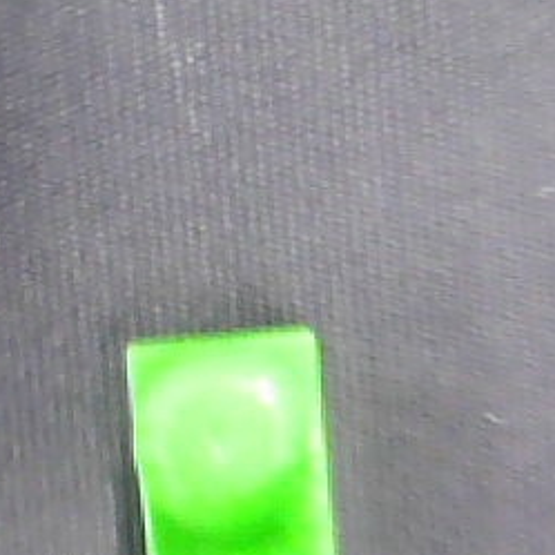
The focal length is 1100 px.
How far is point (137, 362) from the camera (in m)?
0.175
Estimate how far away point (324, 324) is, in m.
0.201
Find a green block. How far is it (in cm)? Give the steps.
Location: (230, 431)
Edge pixels: (147, 535), (333, 517)
Span in pixels = √((333 − 147)² + (535 − 517)²) = 187 px
Physical span ≈ 3.0 cm
Depth = focal length × physical span ÷ span in pixels = 1100 × 3.0 ÷ 187 = 17.6 cm
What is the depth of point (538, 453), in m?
0.202
